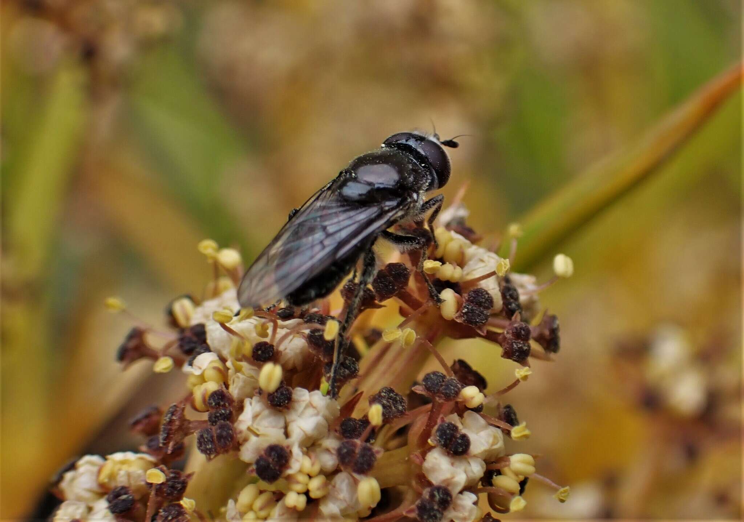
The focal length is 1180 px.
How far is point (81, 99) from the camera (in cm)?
5.1
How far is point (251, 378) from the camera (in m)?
0.03
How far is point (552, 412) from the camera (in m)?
0.05
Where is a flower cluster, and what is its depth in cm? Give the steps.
Location: (349, 430)
Endpoints: (63, 475), (557, 345)
Apparent size = √((557 − 63)² + (475 − 345)²) = 511 px
Physical size ≈ 1.4 cm
Distance from the camera = focal length × physical size / apparent size = 1180 × 1.4 / 511 = 3.2 cm
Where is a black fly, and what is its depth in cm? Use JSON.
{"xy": [352, 228], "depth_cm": 3.6}
